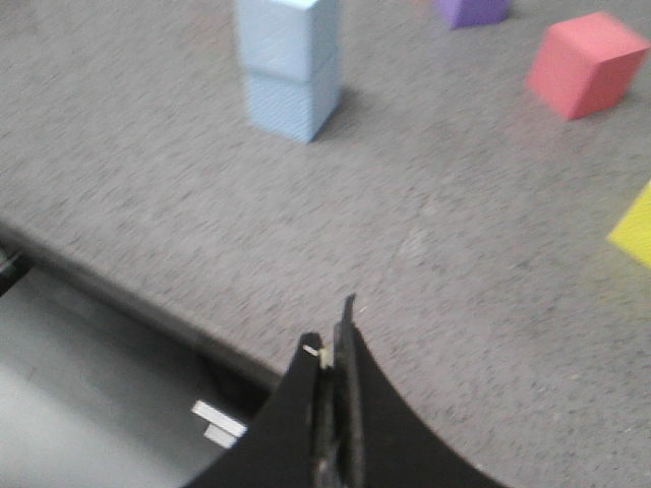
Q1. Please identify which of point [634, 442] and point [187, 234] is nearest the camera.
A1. point [634, 442]

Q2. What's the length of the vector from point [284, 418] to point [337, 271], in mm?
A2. 272

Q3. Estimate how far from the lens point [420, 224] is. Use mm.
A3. 379

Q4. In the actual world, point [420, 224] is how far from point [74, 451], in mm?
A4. 1034

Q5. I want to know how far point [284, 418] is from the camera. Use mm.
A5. 78

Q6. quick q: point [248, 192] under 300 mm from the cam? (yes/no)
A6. no

